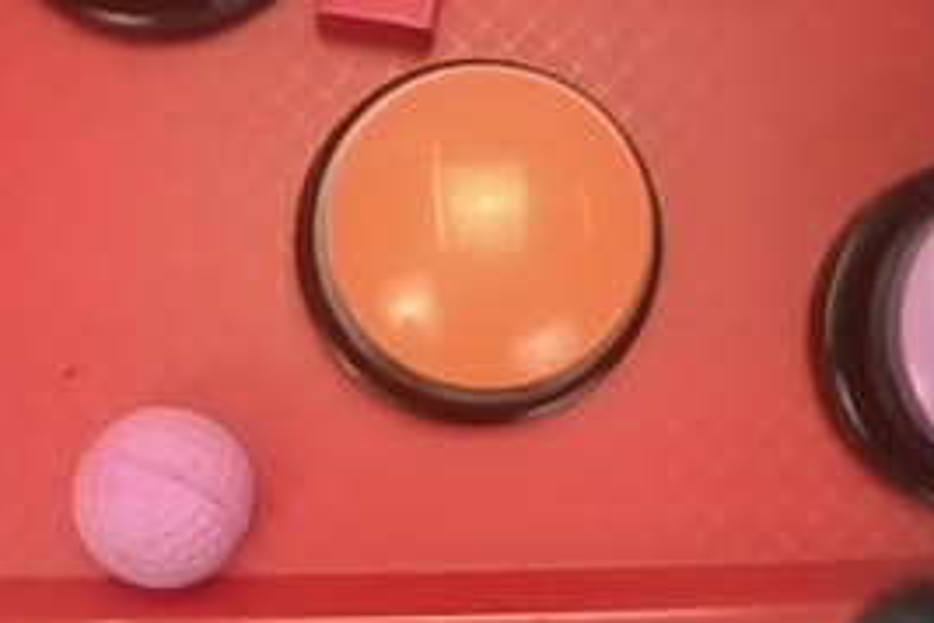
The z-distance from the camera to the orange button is 10 in.
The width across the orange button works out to 3 in.
